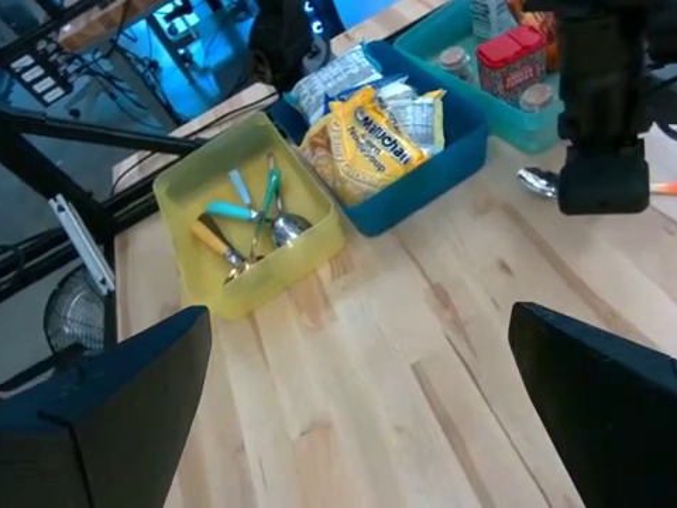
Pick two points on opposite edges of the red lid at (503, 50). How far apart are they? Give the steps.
Real span ≈ 6.8 cm
Edges: (480, 61), (540, 33)
Apparent span = √((540 - 480)² + (61 - 33)²) = 66 px
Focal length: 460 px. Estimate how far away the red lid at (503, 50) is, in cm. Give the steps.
Distance = focal length × real span / apparent span = 460 × 6.8 / 66 = 47.4 cm
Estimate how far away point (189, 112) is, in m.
2.315
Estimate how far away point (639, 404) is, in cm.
7.4
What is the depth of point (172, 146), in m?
0.655
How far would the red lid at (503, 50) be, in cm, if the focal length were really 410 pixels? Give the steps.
Distance = focal length × real span / apparent span = 410 × 6.8 / 66 = 42.2 cm
